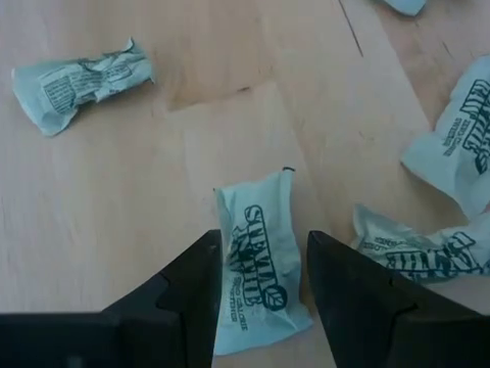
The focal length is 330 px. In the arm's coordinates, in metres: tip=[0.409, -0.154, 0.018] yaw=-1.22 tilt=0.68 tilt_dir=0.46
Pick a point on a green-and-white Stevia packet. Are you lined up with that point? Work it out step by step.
Green-and-white Stevia packet: pixel (259, 260)
Going straight down, the gripper lands at: (266, 244)
Gap right in the image ~ -0.002 m
Gap up in the image ~ -0.006 m
Image right, in the arm's axes = (cos(yaw), sin(yaw)) = (cos(-1.22), sin(-1.22)) = (0.344, -0.939)
Image up, in the arm's axes = (-sin(yaw), cos(yaw)) = (0.939, 0.344)
Move = gap right * image right + gap up * image up = -0.002 * (0.344, -0.939) + (-0.006) * (0.939, 0.344) = (-0.006, 0.000) m
Goal = tip + move = (0.409, -0.154) + (-0.006, 0.000) = (0.403, -0.154) m
Length of the move = sqrt((-0.006)**2 + 0.000**2) = 0.006 m
Lined up (within 0.02 m)? 0.006 < 0.02, so yes
